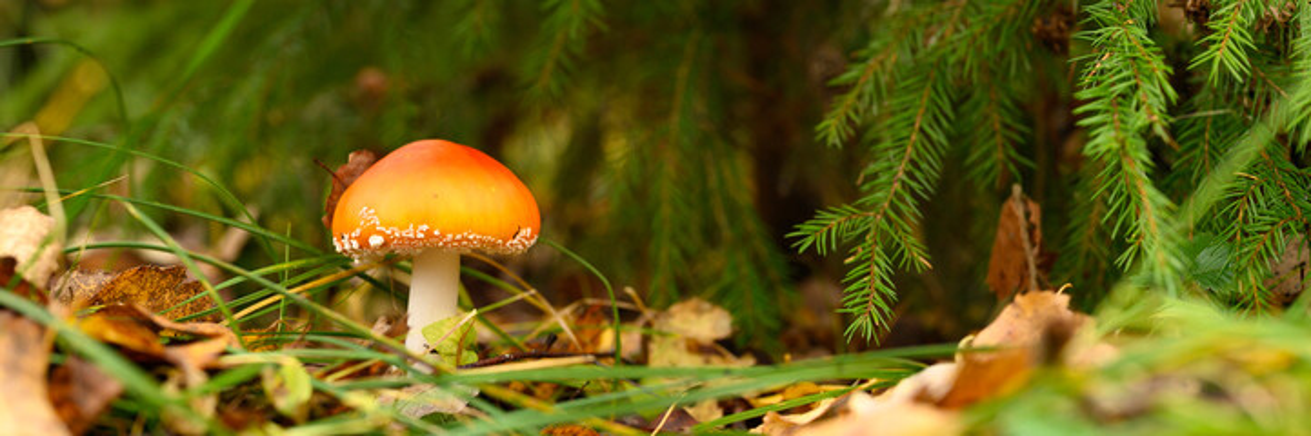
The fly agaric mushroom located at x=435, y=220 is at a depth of 0.454 meters.
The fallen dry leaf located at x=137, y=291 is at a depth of 0.472 meters.
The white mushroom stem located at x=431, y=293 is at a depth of 0.504 meters.
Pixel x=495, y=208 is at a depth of 0.465 meters.
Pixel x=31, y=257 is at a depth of 0.401 meters.
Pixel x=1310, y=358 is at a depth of 0.314 meters.
